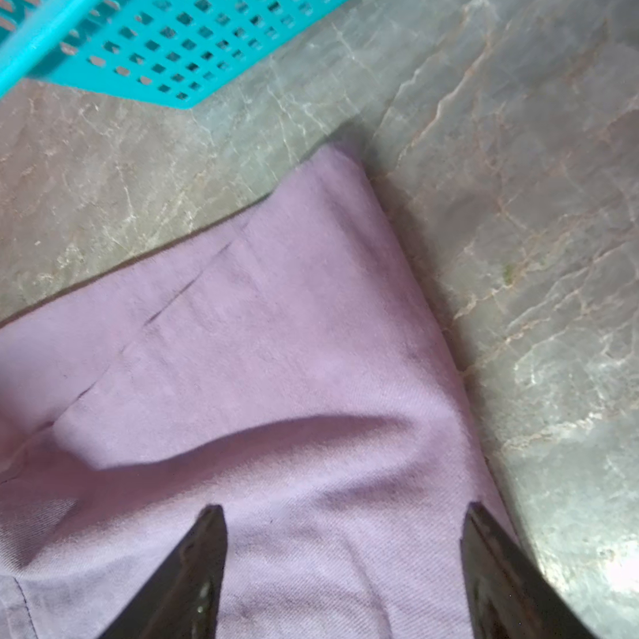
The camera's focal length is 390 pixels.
State the distance between the gripper fingertips and the teal perforated basket @ (139, 36).
1. 28.3 cm
2. 19.9 cm
=> 2
State the lateral offset of the cloth @ (243, 375) with respect to the gripper tips.
1. left 5.6 cm
2. right 5.6 cm
=> 1
How far is it, along the gripper's heading, from the fingertips to the cloth @ (243, 375)?
1. 20.7 cm
2. 12.1 cm
=> 2
